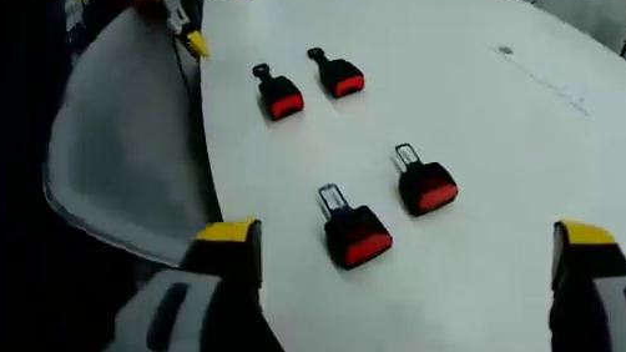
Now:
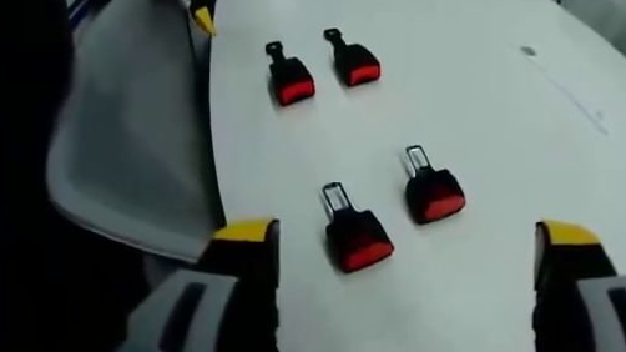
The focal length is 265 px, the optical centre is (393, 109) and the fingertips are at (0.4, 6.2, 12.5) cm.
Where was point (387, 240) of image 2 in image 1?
[385, 232]
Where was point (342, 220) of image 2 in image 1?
[339, 218]
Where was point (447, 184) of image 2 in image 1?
[438, 175]
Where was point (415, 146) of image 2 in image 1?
[404, 144]
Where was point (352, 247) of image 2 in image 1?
[351, 243]
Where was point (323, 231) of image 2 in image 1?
[322, 230]
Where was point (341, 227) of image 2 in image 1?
[338, 225]
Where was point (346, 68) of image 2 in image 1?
[331, 81]
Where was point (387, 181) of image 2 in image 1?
[380, 178]
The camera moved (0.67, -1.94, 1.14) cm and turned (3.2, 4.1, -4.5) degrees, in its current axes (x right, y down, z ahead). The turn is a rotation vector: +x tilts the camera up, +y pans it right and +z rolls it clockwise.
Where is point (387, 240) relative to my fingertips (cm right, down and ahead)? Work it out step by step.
In image 1: (385, 232)
Lens distortion: too large to triangulate
Depth ≈ 21.1 cm
Right of the camera ≈ -0.5 cm
Down from the camera ≈ 11.4 cm
Offset = (right, down, depth) - fingertips = (-0.5, 11.4, 21.1) - (0.4, 6.2, 12.5) = (-0.9, 5.2, 8.6) cm
Between the fingers? no
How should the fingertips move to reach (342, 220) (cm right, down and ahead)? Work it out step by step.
In image 1: (339, 218)
Lens distortion: too large to triangulate
Depth ≈ 22.2 cm
Right of the camera ≈ -4.6 cm
Down from the camera ≈ 10.1 cm
Offset = (right, down, depth) - fingertips = (-4.6, 10.1, 22.2) - (0.4, 6.2, 12.5) = (-5.0, 3.9, 9.7) cm
Between the fingers? no
